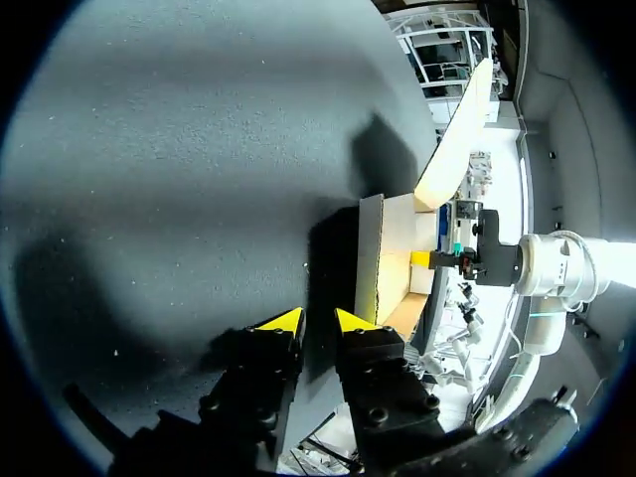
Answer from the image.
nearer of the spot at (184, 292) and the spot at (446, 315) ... spot at (184, 292)
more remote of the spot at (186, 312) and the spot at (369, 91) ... spot at (369, 91)
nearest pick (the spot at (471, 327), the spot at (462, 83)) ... spot at (471, 327)
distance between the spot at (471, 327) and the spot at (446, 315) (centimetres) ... 333
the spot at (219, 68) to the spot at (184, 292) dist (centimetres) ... 9
